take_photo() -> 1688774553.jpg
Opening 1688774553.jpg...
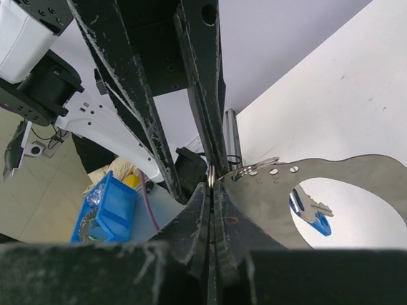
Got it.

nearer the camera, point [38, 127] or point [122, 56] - Point [122, 56]
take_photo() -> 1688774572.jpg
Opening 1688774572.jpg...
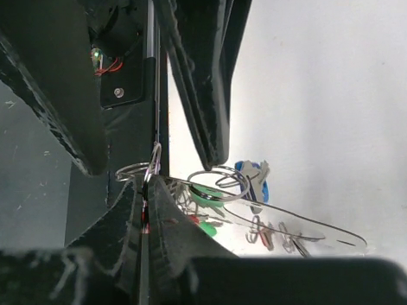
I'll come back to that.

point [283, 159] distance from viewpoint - 402 mm
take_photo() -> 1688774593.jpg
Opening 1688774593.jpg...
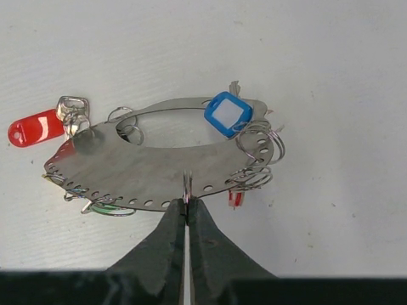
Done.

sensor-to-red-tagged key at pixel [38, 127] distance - 287 mm
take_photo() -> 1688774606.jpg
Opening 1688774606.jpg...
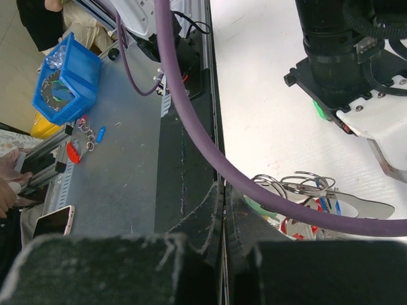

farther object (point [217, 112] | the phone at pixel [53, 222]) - The phone at pixel [53, 222]
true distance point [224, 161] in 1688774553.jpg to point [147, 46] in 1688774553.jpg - 79 mm
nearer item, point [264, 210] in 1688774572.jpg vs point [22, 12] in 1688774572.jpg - Point [22, 12] in 1688774572.jpg
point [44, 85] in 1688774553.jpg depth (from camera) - 452 mm
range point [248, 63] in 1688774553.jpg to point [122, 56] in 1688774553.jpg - 649 mm
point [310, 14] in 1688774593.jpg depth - 303 mm
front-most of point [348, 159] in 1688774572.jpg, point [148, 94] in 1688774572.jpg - Point [348, 159] in 1688774572.jpg
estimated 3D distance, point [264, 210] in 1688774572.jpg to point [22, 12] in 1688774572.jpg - 331 mm
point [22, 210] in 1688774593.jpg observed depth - 278 mm
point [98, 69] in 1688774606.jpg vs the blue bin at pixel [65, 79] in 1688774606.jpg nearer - The blue bin at pixel [65, 79] in 1688774606.jpg
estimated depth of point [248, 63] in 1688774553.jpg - 749 mm
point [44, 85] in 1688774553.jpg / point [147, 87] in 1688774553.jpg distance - 371 mm
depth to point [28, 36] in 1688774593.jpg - 302 mm
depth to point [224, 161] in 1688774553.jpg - 155 mm
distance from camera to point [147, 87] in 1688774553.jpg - 148 mm
